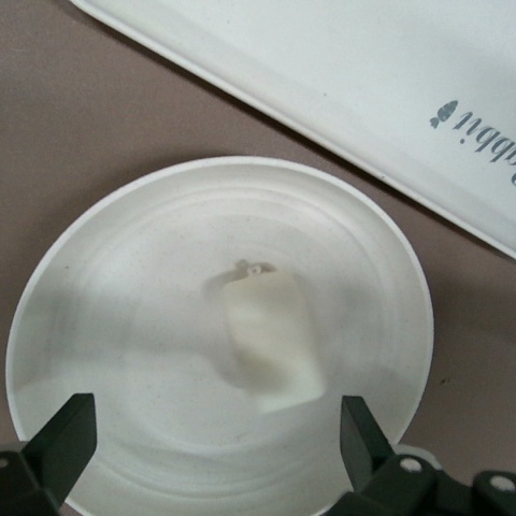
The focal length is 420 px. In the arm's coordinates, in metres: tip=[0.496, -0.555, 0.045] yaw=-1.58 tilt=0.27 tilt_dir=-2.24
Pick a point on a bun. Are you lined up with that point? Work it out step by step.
Bun: pixel (268, 342)
Spot straight below the gripper: (203, 365)
Gap right in the image: about 0.031 m
Gap up in the image: about 0.012 m
Image right, in the arm's axes = (cos(yaw), sin(yaw)) = (cos(-1.58), sin(-1.58)) = (-0.009, -1.000)
Image up, in the arm's axes = (-sin(yaw), cos(yaw)) = (1.000, -0.009)
Move = gap right * image right + gap up * image up = 0.031 * (-0.009, -1.000) + 0.012 * (1.000, -0.009) = (0.012, -0.031) m
New position = tip + move = (0.496, -0.555) + (0.012, -0.031) = (0.508, -0.586) m
Distance to move = sqrt(0.012^2 + (-0.031)^2) = 0.033 m
Lined up (within 0.02 m)? 0.033 >= 0.02, so no
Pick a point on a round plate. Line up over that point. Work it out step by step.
Round plate: pixel (113, 324)
Spot straight below the gripper: (203, 365)
Gap right in the image: about -0.040 m
Gap up in the image: about 0.028 m
Image right, in the arm's axes = (cos(yaw), sin(yaw)) = (cos(-1.58), sin(-1.58)) = (-0.009, -1.000)
Image up, in the arm's axes = (-sin(yaw), cos(yaw)) = (1.000, -0.009)
Move = gap right * image right + gap up * image up = -0.040 * (-0.009, -1.000) + 0.028 * (1.000, -0.009) = (0.028, 0.040) m
New position = tip + move = (0.496, -0.555) + (0.028, 0.040) = (0.524, -0.515) m
Distance to move = sqrt(0.028^2 + 0.040^2) = 0.049 m
Lined up before moving (within 0.02 m)? 0.049 >= 0.02, so no
